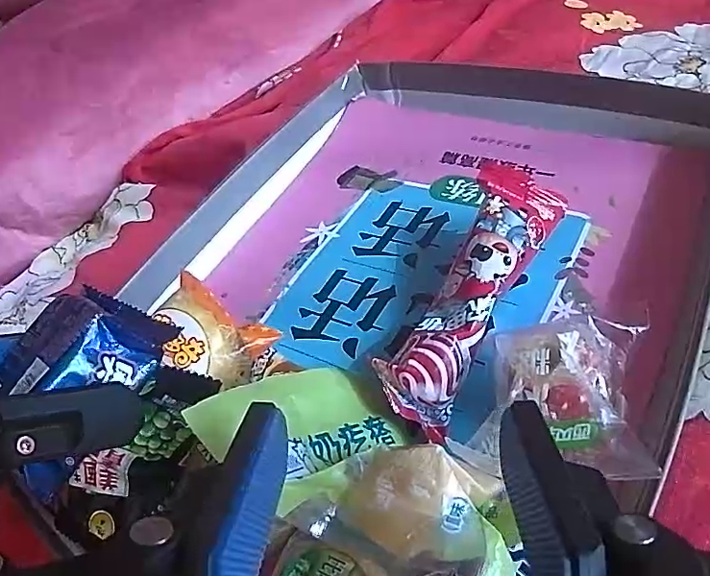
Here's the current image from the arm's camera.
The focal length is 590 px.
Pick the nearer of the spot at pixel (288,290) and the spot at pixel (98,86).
spot at pixel (288,290)
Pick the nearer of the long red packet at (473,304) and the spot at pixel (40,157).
long red packet at (473,304)
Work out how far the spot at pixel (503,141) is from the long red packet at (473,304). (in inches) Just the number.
5.3
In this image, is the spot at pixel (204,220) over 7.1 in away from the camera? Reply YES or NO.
YES.
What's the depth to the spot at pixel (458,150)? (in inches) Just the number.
11.8
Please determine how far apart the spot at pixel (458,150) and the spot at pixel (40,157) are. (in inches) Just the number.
10.5
